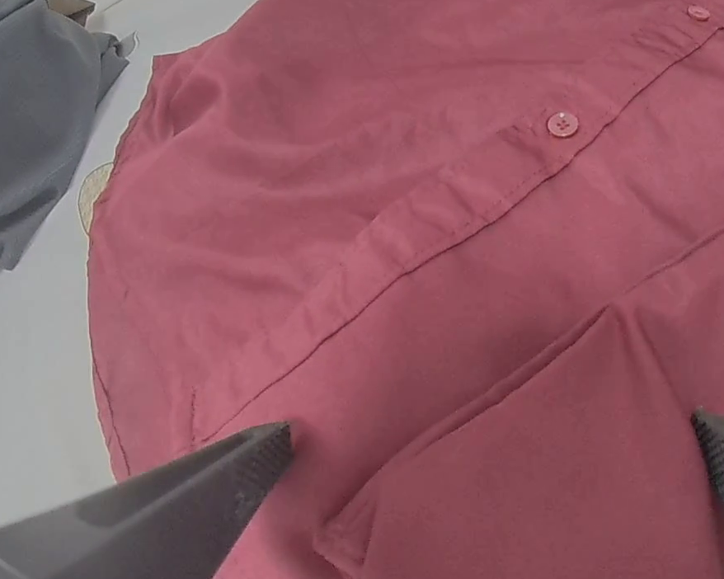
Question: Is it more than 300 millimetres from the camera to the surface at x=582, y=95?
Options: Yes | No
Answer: No

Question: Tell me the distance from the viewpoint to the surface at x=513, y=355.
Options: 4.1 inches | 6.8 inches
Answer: 4.1 inches

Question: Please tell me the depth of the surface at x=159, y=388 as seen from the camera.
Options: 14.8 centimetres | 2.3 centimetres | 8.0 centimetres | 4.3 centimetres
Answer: 14.8 centimetres

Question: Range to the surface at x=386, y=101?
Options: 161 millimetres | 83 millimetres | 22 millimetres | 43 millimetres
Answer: 161 millimetres

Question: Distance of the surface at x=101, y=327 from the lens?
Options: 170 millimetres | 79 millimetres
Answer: 170 millimetres

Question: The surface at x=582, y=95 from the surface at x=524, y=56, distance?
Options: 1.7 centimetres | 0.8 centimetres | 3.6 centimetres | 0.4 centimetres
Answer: 3.6 centimetres

